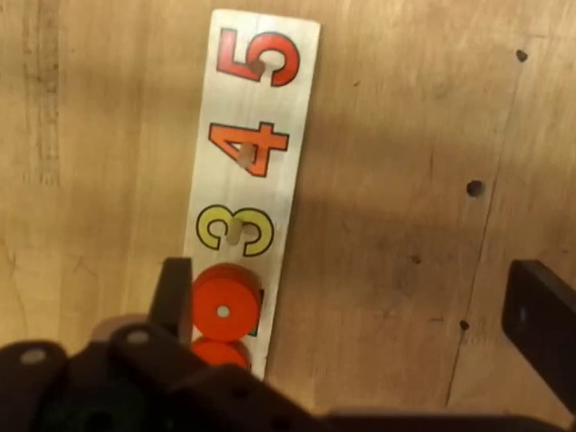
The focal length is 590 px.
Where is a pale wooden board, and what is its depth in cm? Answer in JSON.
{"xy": [243, 102], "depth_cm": 29.5}
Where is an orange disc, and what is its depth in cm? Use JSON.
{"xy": [225, 286], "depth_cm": 29.6}
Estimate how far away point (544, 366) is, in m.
0.140
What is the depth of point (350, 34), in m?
0.294
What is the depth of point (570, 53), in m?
0.288
